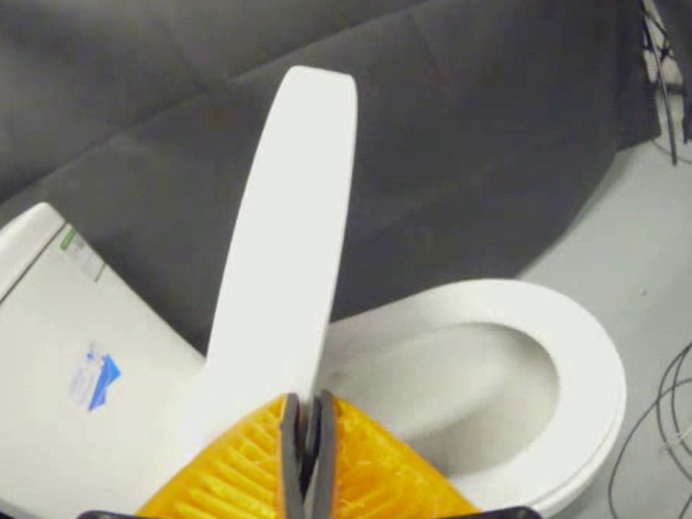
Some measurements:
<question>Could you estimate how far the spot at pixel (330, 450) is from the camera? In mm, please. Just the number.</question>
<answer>110</answer>
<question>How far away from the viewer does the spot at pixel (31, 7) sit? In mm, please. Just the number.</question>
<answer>438</answer>
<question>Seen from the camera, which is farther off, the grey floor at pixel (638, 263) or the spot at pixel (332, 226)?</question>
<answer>grey floor at pixel (638, 263)</answer>
